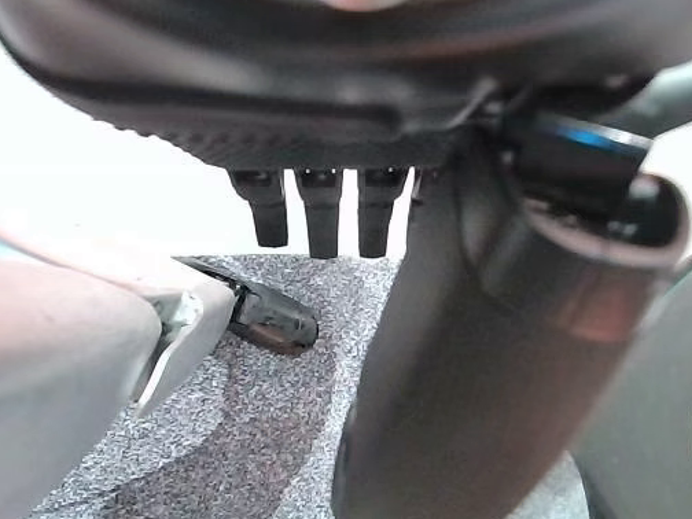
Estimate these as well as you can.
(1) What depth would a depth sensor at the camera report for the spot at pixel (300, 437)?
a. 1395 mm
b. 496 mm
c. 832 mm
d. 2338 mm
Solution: b. 496 mm
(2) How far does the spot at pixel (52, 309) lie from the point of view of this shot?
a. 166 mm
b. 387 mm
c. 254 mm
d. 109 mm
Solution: d. 109 mm
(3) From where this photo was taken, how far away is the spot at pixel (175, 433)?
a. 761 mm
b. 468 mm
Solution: b. 468 mm
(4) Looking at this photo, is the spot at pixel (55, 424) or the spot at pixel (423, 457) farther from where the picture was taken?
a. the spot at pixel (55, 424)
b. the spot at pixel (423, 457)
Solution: a. the spot at pixel (55, 424)
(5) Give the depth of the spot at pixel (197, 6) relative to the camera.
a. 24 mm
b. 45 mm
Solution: b. 45 mm
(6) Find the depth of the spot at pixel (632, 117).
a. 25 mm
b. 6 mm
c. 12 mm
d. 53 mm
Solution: d. 53 mm
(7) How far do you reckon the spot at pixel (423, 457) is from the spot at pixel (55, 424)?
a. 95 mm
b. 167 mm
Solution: a. 95 mm
